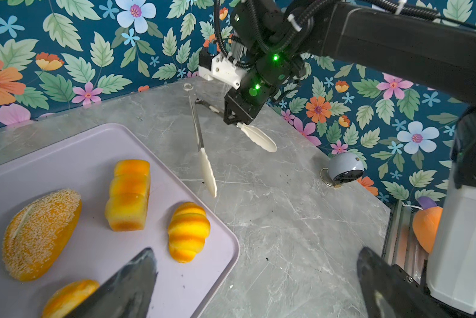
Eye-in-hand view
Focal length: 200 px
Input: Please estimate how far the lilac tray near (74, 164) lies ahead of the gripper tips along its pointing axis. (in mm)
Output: 259 mm more.
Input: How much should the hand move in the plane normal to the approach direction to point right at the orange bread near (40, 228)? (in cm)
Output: The in-plane displacement from the gripper axis to the orange bread near (40, 228) amounts to 27.8 cm to the left and 12.2 cm down.
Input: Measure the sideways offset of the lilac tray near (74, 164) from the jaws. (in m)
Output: Estimate: 0.331 m to the left.
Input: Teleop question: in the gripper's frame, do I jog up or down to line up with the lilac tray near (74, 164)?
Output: For pointing at the lilac tray near (74, 164), the required vertical shift in the gripper's own frame is down.
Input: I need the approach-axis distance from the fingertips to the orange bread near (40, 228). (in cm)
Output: About 13.0 cm along the axis.
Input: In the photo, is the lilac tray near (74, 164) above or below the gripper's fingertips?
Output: The lilac tray near (74, 164) appears above the gripper's fingertips in the photo.
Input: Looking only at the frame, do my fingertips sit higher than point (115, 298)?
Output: Yes.
